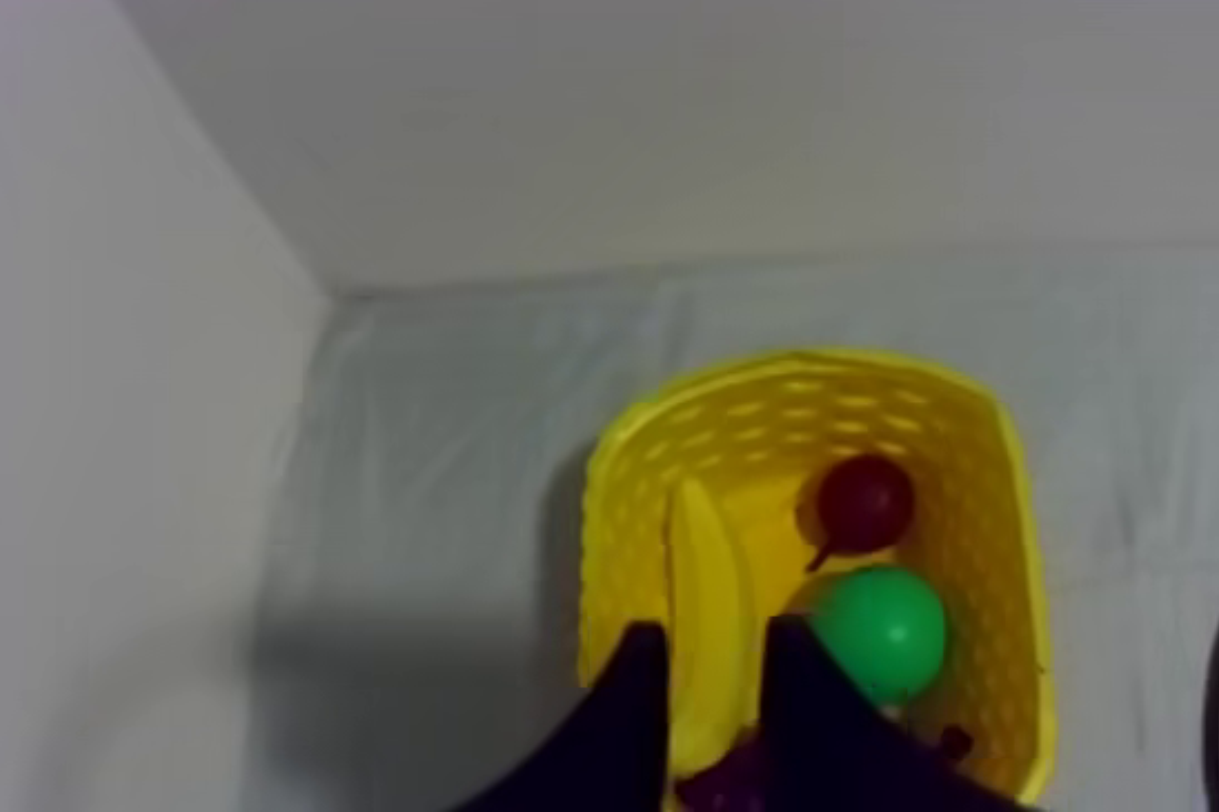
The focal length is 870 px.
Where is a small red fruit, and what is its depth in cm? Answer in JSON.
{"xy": [864, 499], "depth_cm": 41.5}
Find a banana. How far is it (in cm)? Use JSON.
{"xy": [712, 610], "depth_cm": 42.5}
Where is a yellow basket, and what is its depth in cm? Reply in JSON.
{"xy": [993, 532], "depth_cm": 37.2}
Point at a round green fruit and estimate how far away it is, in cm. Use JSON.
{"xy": [884, 628], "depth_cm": 36.9}
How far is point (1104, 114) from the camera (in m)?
0.423
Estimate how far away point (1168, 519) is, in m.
0.430
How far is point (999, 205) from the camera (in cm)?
49.3
